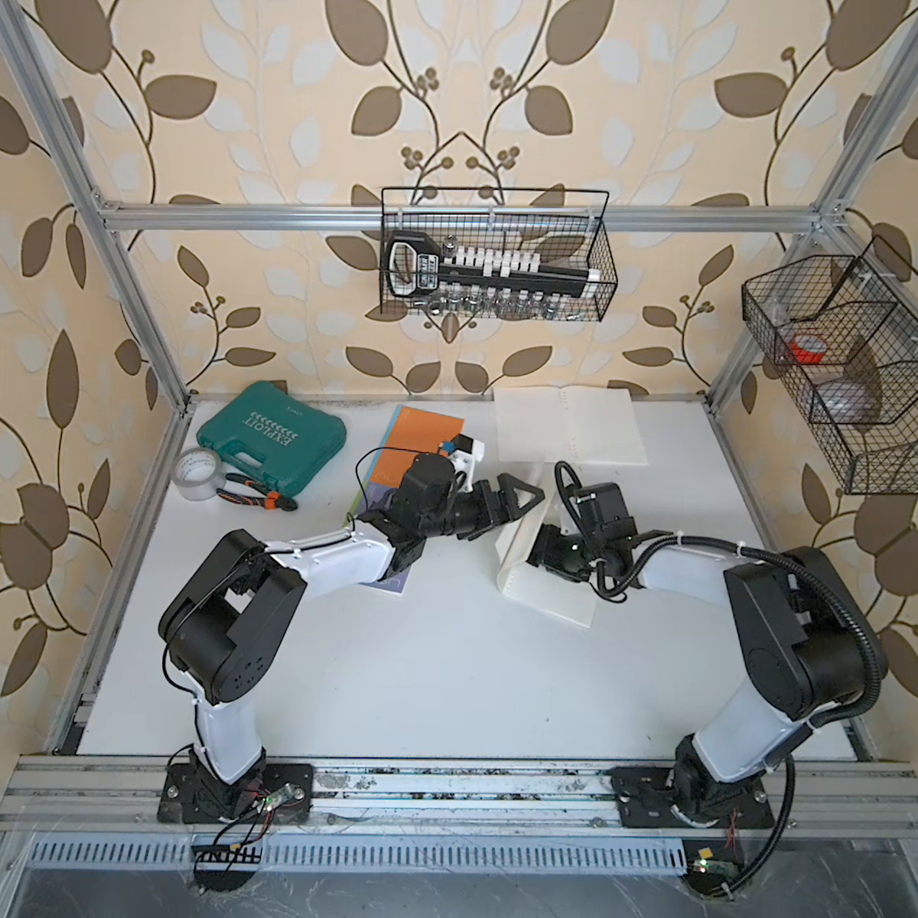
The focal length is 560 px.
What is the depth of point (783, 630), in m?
0.48
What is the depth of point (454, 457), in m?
0.82
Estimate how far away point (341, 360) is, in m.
1.19
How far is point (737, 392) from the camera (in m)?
1.21
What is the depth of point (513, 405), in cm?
121.8
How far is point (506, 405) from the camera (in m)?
1.21
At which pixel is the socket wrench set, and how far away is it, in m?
(447, 279), 0.873 m
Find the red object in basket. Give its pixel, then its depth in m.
(805, 348), 0.825 m
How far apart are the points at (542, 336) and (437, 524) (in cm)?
57.0
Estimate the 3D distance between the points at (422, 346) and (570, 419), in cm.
35.1
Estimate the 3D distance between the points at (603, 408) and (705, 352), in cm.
23.2
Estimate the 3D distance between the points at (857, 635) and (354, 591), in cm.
67.3
